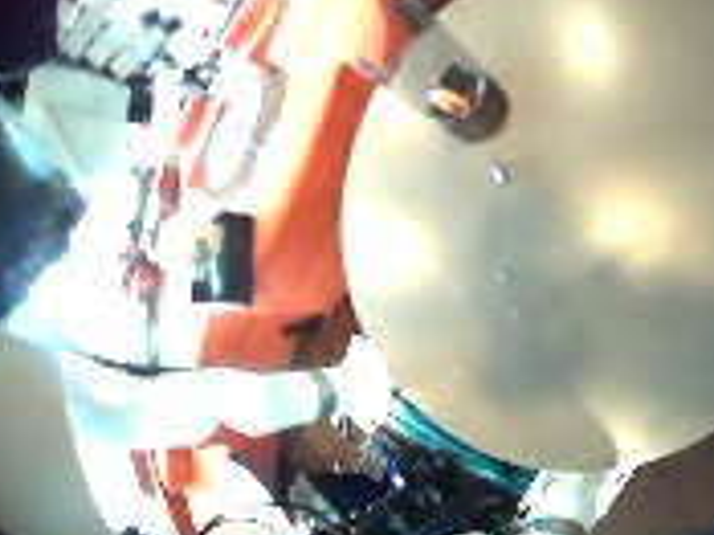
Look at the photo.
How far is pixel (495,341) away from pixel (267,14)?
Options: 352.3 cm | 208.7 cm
352.3 cm
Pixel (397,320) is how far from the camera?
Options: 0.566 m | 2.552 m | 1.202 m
0.566 m
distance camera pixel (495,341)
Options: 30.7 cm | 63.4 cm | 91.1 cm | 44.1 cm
44.1 cm
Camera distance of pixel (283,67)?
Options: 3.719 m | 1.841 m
1.841 m
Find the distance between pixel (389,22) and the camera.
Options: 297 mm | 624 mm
297 mm
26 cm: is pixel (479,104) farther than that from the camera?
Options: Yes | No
Yes
